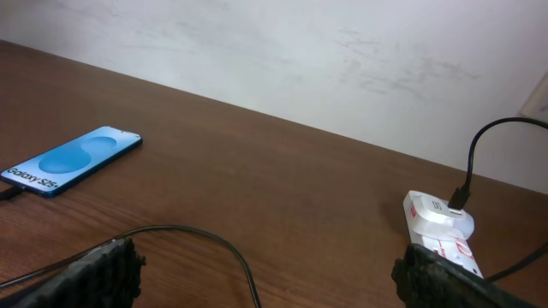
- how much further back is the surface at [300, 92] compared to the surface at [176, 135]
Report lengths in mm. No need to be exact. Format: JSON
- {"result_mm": 114}
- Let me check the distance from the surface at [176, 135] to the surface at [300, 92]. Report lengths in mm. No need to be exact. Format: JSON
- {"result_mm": 273}
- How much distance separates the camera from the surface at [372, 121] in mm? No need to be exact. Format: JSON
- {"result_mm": 586}
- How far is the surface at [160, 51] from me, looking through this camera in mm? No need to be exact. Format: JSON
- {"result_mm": 630}
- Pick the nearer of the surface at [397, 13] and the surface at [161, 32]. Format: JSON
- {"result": "surface at [397, 13]"}
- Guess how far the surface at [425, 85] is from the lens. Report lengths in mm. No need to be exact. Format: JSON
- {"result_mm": 530}
